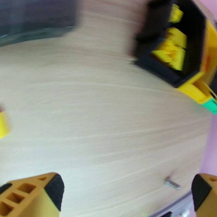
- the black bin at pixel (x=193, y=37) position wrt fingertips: right 5.8 in, up 3.5 in, forward 10.5 in
